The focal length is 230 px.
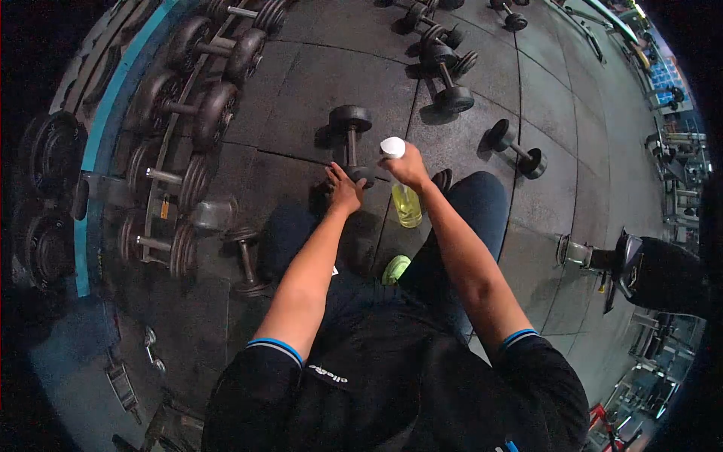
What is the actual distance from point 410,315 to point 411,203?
1.108ft

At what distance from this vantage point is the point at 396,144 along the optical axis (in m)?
0.474

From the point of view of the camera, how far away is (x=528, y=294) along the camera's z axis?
33.94 inches

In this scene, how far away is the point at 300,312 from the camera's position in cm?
29.9

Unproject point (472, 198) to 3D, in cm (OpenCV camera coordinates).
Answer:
(25.8, -7.5, 49.5)

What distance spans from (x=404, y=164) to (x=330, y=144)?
0.376 meters

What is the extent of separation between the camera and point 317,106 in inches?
28.93

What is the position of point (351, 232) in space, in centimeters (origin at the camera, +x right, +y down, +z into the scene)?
(-3.0, 0.6, 69.2)

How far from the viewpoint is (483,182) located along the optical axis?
0.479 meters

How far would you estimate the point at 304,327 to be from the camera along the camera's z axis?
29.3 centimetres

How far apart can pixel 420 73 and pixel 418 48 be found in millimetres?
126

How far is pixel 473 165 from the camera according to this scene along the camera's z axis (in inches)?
30.90

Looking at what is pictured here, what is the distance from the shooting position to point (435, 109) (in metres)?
0.763

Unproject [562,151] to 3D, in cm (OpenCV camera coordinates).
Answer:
(104.4, -41.0, 81.7)

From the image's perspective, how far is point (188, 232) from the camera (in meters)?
0.485

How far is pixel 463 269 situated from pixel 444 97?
71.0cm

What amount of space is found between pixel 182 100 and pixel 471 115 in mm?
1052
